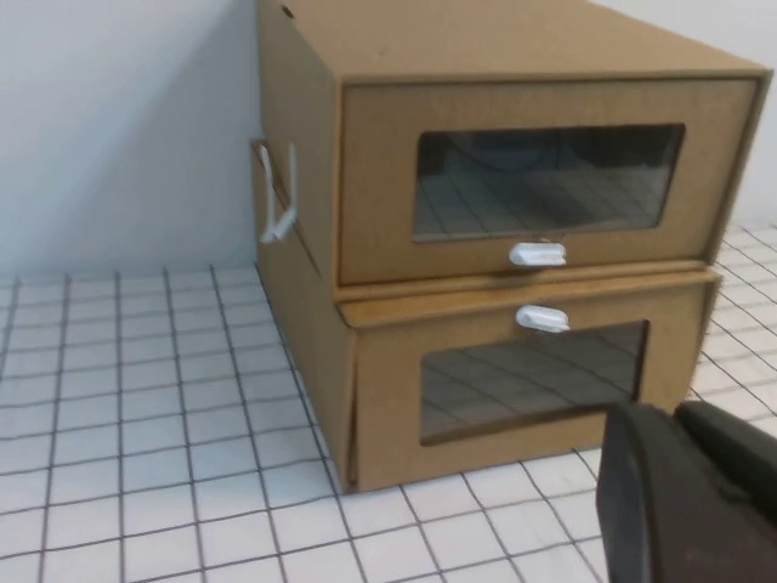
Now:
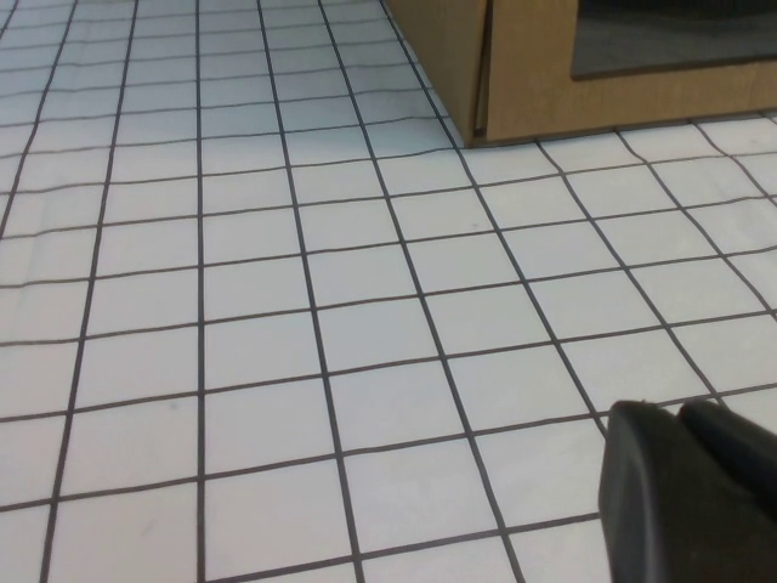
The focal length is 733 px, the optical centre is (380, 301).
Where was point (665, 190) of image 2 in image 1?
[497, 538]
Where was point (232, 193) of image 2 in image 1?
[149, 557]
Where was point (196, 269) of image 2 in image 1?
out of view
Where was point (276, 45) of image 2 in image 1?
[188, 378]
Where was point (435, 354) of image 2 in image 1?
out of view
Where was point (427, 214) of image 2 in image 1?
[312, 572]
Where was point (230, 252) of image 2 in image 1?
out of view
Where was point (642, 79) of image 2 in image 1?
[476, 443]
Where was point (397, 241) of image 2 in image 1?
out of view
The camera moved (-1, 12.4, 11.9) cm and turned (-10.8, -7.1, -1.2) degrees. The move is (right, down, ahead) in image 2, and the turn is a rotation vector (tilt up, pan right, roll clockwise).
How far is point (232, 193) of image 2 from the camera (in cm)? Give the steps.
Match in image 1: (149, 557)
Lens distortion: small
Without the rotation = (149, 557) rotated by (10.8, 7.1, 1.2) degrees = (250, 401)
Disparity in y = 401 − 193 = 208 px
Pixels from centre = 401 − 301 = 100 px
Depth = (focal length × move down − pixels from centre × move ahead) / disparity = (733 × 12.4 − 100 × 11.9) / 208 = (9089.2 − 1190) / 208 = 7899.2 / 208 = 38.0 cm
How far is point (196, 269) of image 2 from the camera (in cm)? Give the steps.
Match in image 1: out of view, so can't triangulate
Depth ≈ 34.2 cm
